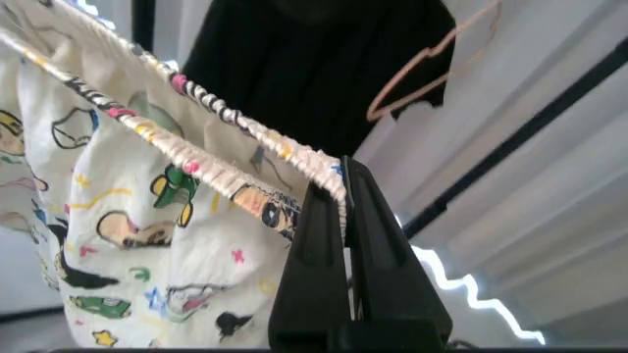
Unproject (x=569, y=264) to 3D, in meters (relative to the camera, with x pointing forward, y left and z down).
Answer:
(1.057, -0.872, 0.293)

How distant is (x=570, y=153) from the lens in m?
0.878

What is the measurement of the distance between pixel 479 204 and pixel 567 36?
22.00 inches

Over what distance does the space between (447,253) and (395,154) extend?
1.591 ft

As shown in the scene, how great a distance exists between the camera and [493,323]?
1368mm

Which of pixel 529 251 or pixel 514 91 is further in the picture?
pixel 529 251

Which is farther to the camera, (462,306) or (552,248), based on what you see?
(462,306)

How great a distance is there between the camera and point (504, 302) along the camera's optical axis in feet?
4.273

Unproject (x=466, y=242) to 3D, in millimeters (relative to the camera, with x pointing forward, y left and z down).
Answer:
(1230, -602, 253)

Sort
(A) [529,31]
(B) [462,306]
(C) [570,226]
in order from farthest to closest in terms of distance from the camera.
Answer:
(B) [462,306], (C) [570,226], (A) [529,31]

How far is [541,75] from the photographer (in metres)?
0.828

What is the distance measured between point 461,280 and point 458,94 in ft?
2.744

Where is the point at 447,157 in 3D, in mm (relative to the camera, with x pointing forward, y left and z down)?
(1074, -461, -70)

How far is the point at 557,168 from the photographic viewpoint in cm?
91.6

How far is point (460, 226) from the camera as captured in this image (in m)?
1.199

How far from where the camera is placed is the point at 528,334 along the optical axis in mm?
1317

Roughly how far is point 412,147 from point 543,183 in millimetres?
412

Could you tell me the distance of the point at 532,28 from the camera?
2.571 feet

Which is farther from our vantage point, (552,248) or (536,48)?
(552,248)

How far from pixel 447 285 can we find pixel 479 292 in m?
0.127

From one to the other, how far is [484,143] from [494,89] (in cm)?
17.4

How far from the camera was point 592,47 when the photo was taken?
74.6 cm

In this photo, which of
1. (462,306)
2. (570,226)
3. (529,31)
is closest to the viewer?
(529,31)
